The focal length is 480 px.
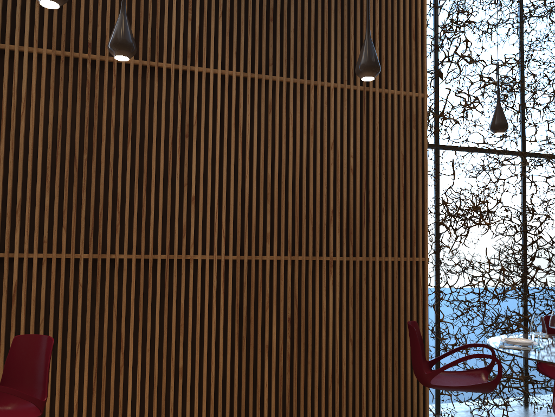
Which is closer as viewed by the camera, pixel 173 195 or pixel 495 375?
pixel 173 195

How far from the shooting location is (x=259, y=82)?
16.9ft

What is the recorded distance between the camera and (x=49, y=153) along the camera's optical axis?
4478mm

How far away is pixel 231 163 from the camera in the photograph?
4.95m

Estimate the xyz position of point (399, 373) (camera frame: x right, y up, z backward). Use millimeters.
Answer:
(1375, -1705, -5405)

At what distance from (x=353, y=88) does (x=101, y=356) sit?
12.6 ft

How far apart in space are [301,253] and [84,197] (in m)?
2.24

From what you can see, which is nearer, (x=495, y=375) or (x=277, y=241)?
(x=277, y=241)

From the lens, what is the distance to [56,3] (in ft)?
8.98

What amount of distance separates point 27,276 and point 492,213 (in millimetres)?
5324

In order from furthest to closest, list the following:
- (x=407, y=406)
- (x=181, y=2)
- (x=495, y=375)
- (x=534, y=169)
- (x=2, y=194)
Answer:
(x=534, y=169) → (x=495, y=375) → (x=407, y=406) → (x=181, y=2) → (x=2, y=194)

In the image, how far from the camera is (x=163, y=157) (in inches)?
190

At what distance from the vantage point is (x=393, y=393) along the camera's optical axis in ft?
17.6

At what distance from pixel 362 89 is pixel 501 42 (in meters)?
2.58

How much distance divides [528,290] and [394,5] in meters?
3.80

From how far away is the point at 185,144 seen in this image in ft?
15.9

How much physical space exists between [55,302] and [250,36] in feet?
10.8

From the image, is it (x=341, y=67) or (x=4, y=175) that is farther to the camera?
(x=341, y=67)

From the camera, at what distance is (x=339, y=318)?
17.0ft

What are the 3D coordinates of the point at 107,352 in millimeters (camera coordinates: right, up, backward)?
(-1616, -1241, -4570)

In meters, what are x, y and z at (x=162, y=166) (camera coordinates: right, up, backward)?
(-1.14, 0.54, -4.76)

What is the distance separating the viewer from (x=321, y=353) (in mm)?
5163

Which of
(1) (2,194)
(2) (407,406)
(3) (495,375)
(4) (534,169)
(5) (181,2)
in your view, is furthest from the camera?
(4) (534,169)
